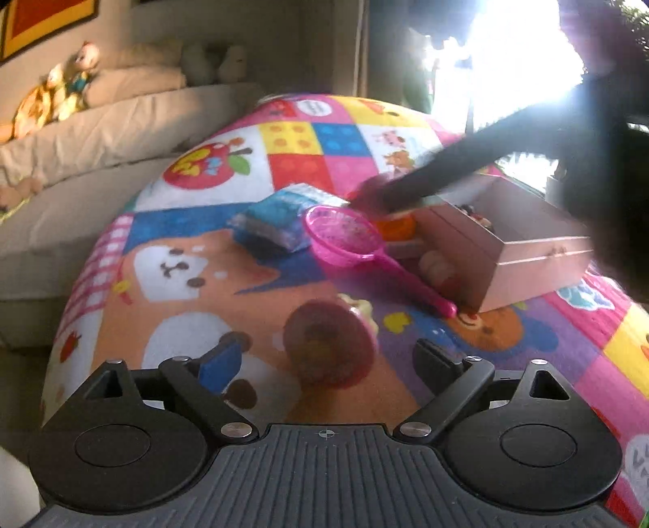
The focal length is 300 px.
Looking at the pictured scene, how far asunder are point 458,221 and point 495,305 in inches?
3.15

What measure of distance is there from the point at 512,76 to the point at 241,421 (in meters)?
2.898

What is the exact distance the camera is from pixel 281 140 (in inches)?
18.50

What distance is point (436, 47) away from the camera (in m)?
1.525

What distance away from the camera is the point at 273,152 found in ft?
1.481

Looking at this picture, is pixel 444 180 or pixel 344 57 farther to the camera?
pixel 344 57

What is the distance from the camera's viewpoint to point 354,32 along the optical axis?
0.721 meters

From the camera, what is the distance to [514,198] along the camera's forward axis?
373 mm

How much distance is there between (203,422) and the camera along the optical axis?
63 mm

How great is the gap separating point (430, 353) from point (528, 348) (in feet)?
0.484

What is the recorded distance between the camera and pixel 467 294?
0.242 meters

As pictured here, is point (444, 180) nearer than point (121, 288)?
Yes

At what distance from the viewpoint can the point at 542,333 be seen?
0.690ft

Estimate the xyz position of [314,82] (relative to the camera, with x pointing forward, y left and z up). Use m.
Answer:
(0.992, 0.036, 0.698)

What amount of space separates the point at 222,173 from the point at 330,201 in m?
0.186

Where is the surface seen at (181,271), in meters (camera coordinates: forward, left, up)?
(0.254, 0.130, -0.003)

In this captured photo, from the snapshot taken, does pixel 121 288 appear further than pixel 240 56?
No

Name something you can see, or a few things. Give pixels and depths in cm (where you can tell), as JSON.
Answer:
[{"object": "yellow duck", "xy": [359, 307]}, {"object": "strainer", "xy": [345, 236], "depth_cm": 27.9}, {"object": "pink box", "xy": [507, 240]}, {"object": "beige sofa", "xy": [122, 122], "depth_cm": 88.9}, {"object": "play mat", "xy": [195, 309], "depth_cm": 21.4}, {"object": "pink round toy", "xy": [329, 345], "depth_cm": 12.9}]
